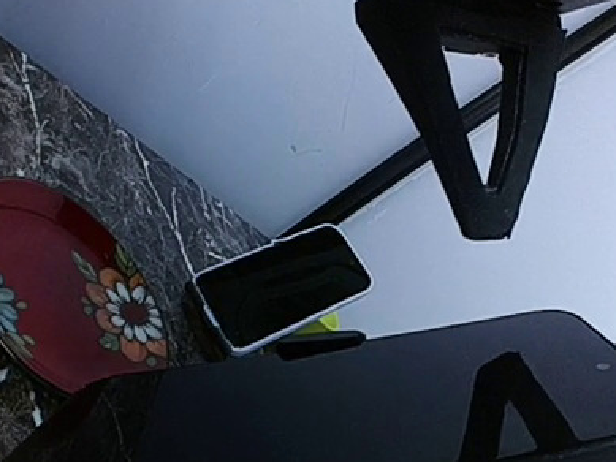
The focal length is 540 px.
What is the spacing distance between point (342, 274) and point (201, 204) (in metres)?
0.238

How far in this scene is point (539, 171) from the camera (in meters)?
0.749

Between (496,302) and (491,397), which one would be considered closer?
(491,397)

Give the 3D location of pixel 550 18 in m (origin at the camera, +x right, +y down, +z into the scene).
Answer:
(0.077, -0.069, 0.153)

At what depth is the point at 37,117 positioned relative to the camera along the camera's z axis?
0.408 m

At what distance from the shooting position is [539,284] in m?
0.678

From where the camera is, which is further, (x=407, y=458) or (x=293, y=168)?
(x=293, y=168)

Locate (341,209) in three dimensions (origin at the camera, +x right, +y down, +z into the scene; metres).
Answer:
(0.053, -0.034, 0.864)

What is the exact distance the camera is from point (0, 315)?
234 millimetres

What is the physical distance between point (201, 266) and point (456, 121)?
0.406 meters

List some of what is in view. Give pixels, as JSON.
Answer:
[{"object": "black phone", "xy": [327, 421]}]

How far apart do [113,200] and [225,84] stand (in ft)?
0.795

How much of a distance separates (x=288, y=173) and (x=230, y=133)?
5.17 inches

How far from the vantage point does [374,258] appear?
815 mm

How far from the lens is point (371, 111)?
769 mm

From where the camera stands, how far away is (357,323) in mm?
780

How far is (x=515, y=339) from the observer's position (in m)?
0.124

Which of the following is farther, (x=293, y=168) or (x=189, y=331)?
(x=293, y=168)
